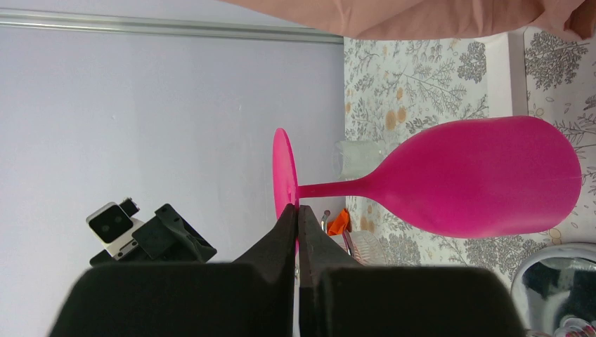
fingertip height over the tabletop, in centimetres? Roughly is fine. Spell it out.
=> twenty-six centimetres
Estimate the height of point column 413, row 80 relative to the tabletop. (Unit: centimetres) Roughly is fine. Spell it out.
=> zero centimetres
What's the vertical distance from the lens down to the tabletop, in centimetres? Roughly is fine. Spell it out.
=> twenty-nine centimetres
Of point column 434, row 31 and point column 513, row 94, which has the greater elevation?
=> point column 434, row 31
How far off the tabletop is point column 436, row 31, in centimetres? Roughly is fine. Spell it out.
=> twelve centimetres
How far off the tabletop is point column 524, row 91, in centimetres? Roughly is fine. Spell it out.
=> zero centimetres
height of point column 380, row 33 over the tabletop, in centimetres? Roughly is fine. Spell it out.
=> seventeen centimetres
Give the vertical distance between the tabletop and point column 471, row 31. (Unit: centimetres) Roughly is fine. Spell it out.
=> eight centimetres
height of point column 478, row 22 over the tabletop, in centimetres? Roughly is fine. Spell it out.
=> eight centimetres
